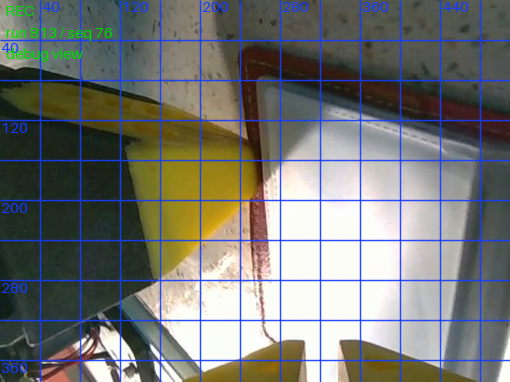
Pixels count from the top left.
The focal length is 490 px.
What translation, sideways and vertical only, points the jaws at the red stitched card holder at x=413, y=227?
2.0 cm right and 1.8 cm up
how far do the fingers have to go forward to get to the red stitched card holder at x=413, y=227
2.0 cm
